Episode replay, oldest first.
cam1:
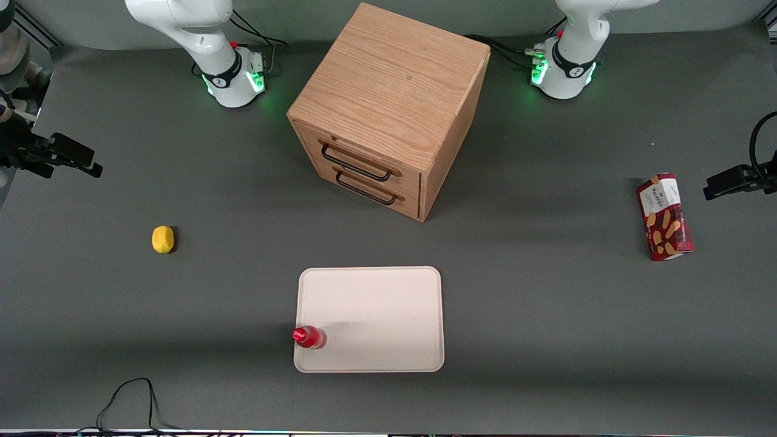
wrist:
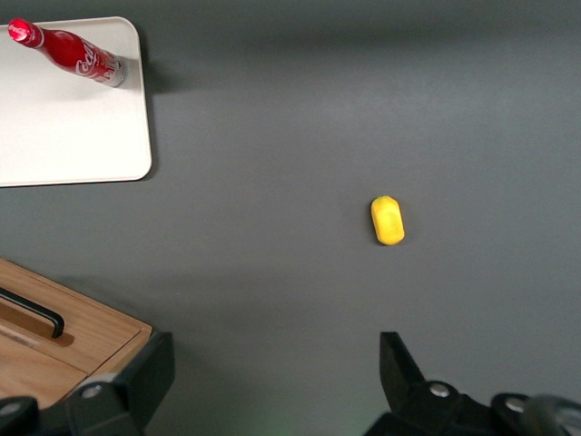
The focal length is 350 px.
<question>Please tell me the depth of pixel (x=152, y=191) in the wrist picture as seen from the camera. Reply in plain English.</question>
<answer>Around 619 mm.</answer>
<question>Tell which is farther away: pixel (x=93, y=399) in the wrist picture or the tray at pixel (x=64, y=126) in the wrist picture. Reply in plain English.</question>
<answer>The farther one is the tray at pixel (x=64, y=126) in the wrist picture.</answer>
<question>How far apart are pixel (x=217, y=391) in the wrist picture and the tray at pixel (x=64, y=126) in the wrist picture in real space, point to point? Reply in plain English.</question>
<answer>Somewhere around 561 mm.</answer>
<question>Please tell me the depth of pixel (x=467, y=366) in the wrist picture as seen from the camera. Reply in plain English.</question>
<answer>The camera is 639 mm from pixel (x=467, y=366) in the wrist picture.</answer>
